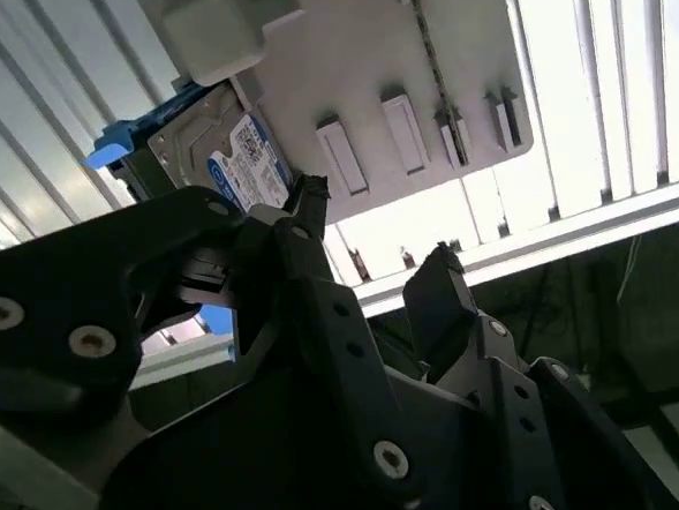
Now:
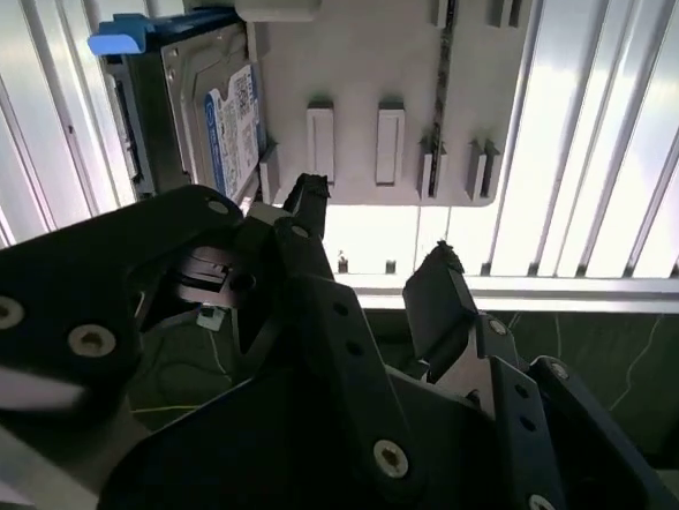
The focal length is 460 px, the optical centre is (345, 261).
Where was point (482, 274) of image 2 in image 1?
[552, 220]
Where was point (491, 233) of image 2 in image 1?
[548, 175]
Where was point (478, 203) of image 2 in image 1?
[517, 152]
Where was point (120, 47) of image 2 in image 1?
[114, 155]
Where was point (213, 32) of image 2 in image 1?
[196, 105]
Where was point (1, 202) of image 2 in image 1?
hidden
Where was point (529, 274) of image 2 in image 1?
[604, 202]
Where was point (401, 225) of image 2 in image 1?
[449, 202]
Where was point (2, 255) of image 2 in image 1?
on the gripper
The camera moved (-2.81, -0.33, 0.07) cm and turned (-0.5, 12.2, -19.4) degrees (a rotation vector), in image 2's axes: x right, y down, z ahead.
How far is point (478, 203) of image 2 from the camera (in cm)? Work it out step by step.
Same point in image 1: (517, 152)
Lens distortion: small
Corrected for the turn = (517, 152) rotated by (0.5, -12.2, 19.4) degrees = (439, 198)
Parallax in x = 439 − 478 = -39 px
Pixels from centre = 439 − 345 = 94 px
Depth = (focal length × move right − pixels from centre × move ahead) / parallax = (460 × (-2.81) − 94 × 0.07) / (-39) = (-1292.6 − 6.58) / (-39) = -1299.18 / (-39) = 33.3 cm
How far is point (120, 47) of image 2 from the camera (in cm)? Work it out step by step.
Same point in image 1: (114, 155)
Lens distortion: small
Corrected for the turn = (114, 155) rotated by (0.5, -12.2, 19.4) degrees = (35, 38)
Parallax in x = 35 − 120 = -85 px
Pixels from centre = 35 − 345 = -310 px
Depth = (focal length × move right − pixels from centre × move ahead) / parallax = (460 × (-2.81) − (-310) × 0.07) / (-85) = (-1292.6 − (-21.7)) / (-85) = -1270.9 / (-85) = 15.0 cm
